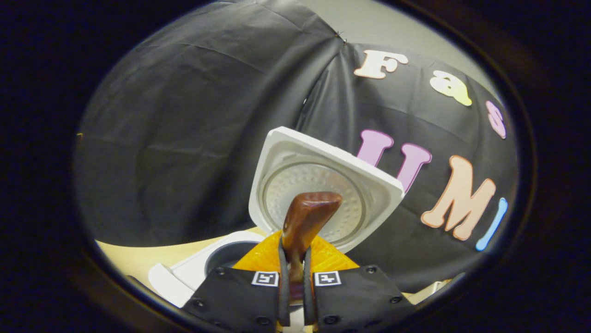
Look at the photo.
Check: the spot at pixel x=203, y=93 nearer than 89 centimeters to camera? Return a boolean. true
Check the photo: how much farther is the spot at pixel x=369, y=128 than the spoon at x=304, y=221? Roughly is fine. 41 centimeters
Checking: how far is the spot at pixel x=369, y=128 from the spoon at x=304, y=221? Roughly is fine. 54 centimeters
